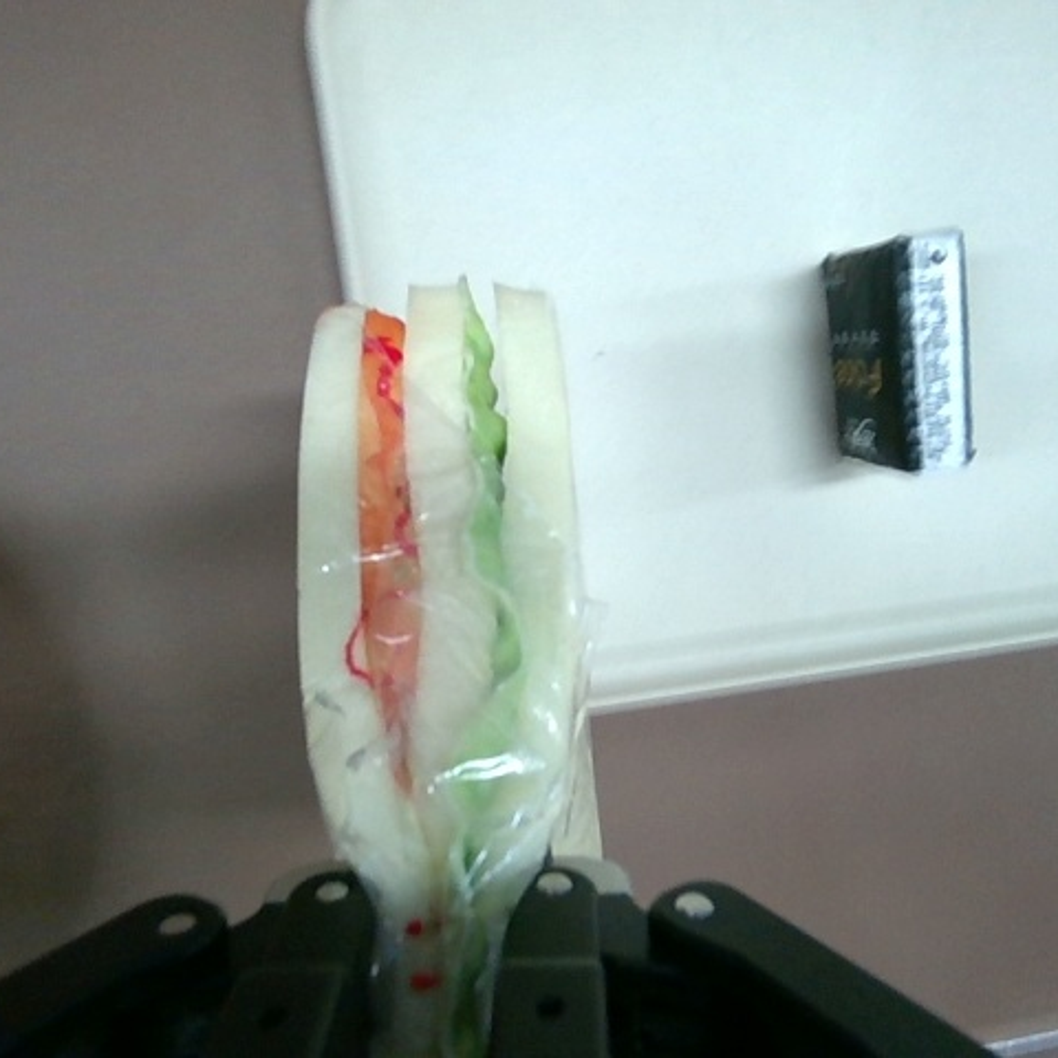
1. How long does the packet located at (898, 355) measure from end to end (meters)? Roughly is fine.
~0.07 meters.
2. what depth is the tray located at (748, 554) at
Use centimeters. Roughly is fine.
~33 centimeters.
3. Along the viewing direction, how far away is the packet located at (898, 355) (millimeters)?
~270 millimeters.
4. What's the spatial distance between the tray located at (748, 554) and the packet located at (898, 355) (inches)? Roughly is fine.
~4 inches.
